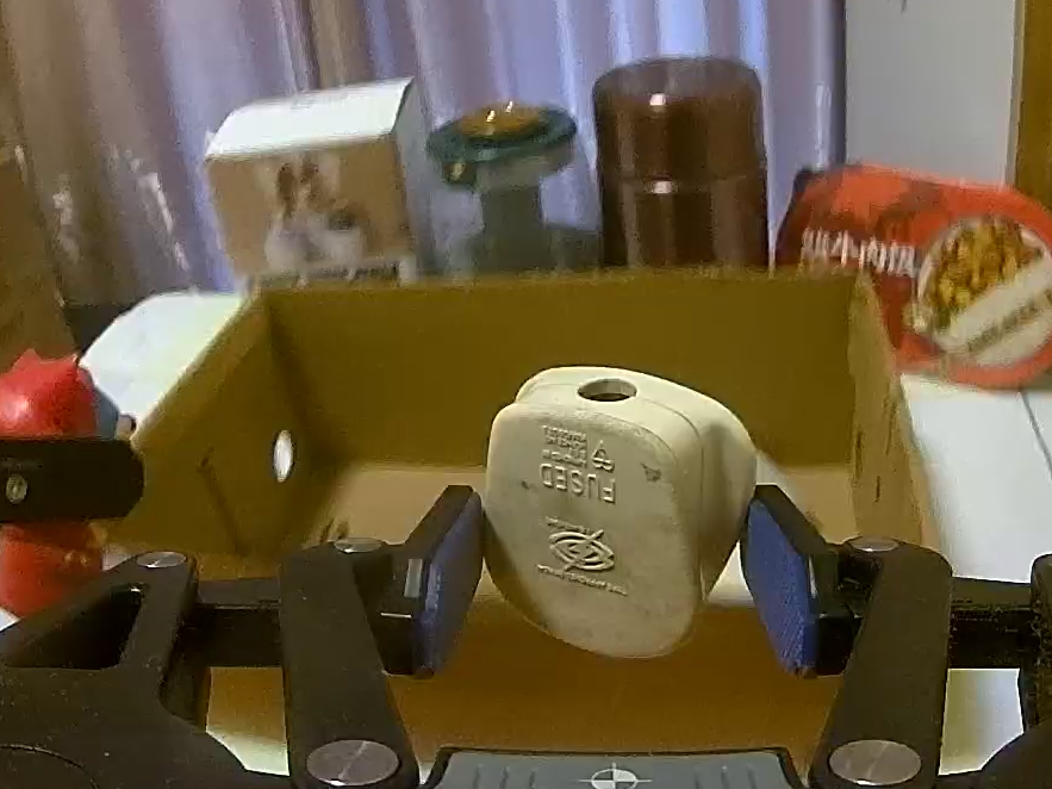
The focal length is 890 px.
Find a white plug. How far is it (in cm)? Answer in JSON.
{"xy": [617, 486], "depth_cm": 12.5}
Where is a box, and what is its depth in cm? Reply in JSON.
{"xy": [319, 180], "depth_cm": 54.1}
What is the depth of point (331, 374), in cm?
49.2
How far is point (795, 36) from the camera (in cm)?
138.4
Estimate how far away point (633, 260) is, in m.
0.578
